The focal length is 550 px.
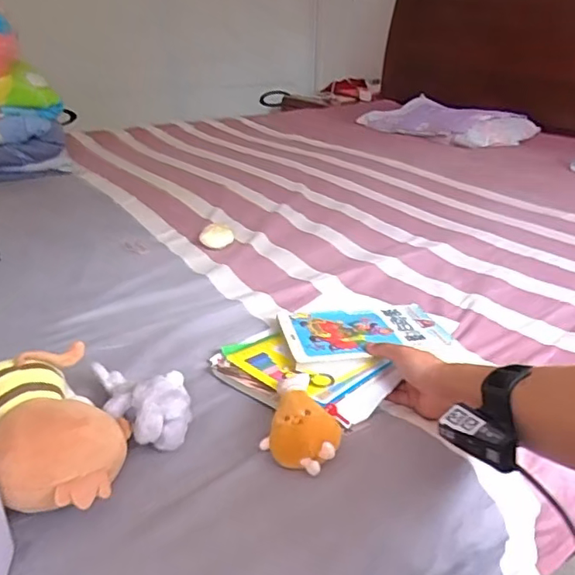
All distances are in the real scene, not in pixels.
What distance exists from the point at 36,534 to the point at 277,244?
710mm

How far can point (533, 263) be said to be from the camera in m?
1.027

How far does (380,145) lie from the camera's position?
2001mm

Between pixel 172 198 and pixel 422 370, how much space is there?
0.910 meters

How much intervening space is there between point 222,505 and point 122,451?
0.347 ft

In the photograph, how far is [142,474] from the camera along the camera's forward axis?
0.514m

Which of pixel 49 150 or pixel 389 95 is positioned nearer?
pixel 49 150

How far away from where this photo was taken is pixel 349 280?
3.107 feet

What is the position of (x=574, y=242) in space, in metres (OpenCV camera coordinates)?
(0.606, -0.094, 1.150)

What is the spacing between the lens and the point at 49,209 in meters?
1.186

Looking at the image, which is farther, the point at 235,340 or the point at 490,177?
the point at 490,177

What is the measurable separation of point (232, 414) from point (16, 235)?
2.266ft

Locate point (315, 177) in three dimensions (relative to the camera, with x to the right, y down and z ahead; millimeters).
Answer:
(77, -307, 1527)

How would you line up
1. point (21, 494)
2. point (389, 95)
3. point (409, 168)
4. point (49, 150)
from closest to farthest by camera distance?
1. point (21, 494)
2. point (49, 150)
3. point (409, 168)
4. point (389, 95)

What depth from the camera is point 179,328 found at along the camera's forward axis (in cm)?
78.7

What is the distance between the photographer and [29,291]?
35.21 inches

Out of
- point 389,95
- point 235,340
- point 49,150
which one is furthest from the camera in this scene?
point 389,95

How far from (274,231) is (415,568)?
776 millimetres

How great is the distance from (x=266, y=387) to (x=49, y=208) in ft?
2.634

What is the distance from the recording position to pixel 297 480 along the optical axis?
20.16 inches

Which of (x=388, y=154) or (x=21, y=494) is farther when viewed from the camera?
(x=388, y=154)

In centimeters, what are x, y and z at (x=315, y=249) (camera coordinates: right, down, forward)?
(5.3, -7.3, 106.0)

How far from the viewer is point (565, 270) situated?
3.261ft
